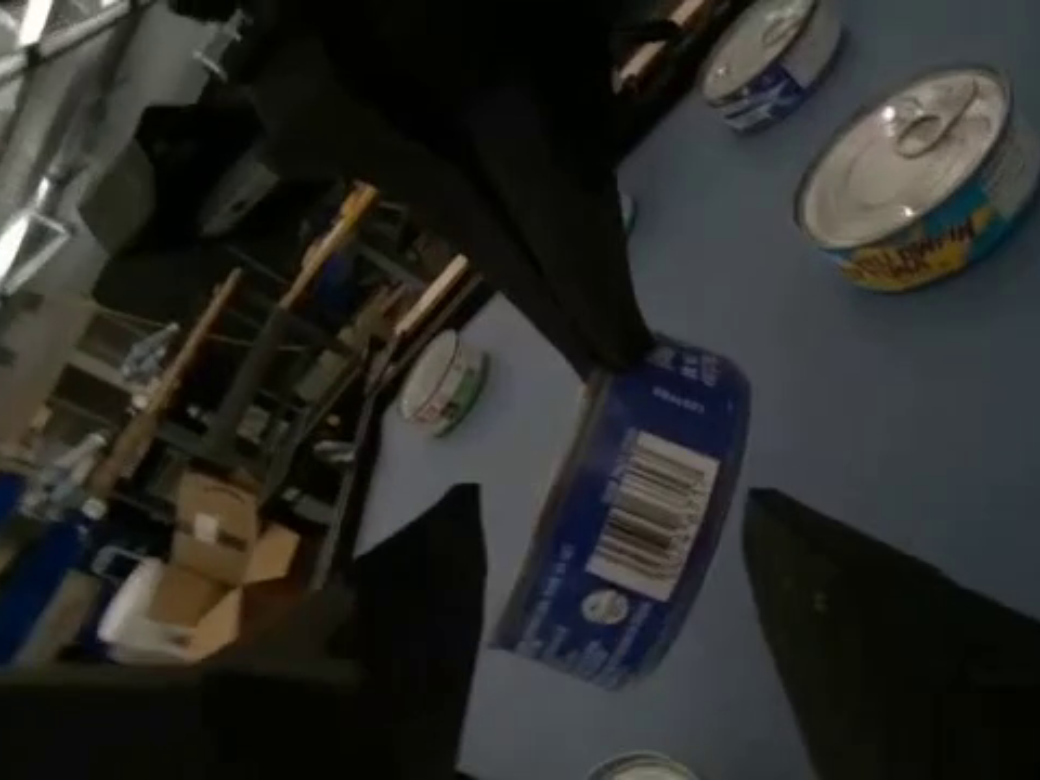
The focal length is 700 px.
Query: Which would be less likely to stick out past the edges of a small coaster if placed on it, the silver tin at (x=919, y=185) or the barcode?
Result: the barcode
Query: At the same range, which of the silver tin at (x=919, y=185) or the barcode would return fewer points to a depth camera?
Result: the barcode
